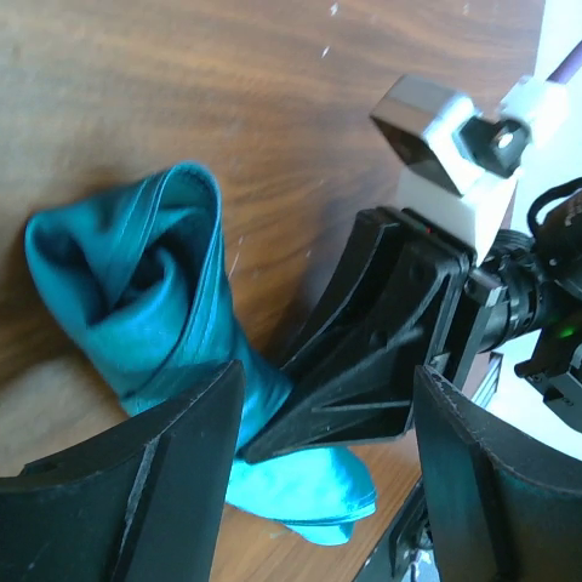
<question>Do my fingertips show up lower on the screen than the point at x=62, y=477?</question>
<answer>No.</answer>
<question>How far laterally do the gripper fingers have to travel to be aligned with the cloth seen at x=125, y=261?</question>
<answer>Looks like 54 mm left.</answer>
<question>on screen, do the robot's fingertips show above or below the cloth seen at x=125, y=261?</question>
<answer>In the photo, the robot's fingertips are below the cloth seen at x=125, y=261.</answer>
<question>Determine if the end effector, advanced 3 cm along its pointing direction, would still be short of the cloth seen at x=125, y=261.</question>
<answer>no</answer>
